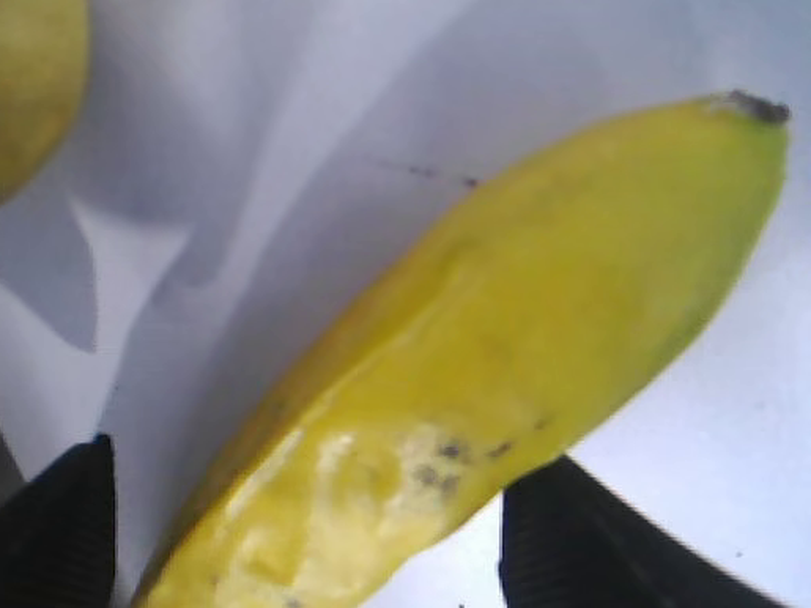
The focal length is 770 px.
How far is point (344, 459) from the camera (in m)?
0.102
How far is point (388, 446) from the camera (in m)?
0.099
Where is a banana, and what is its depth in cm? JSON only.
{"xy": [561, 285], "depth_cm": 9.0}
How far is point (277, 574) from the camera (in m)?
0.112
